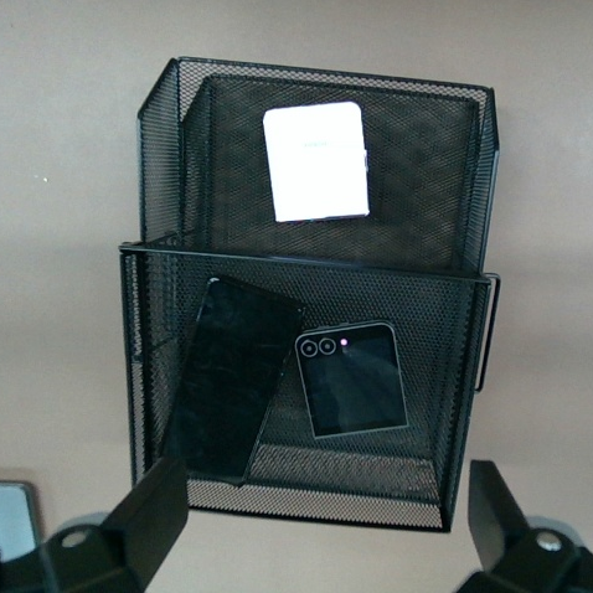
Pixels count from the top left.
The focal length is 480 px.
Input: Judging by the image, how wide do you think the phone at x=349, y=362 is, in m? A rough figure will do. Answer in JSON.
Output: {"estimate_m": 0.07}
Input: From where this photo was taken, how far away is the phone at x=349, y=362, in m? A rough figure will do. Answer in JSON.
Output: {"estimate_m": 0.34}
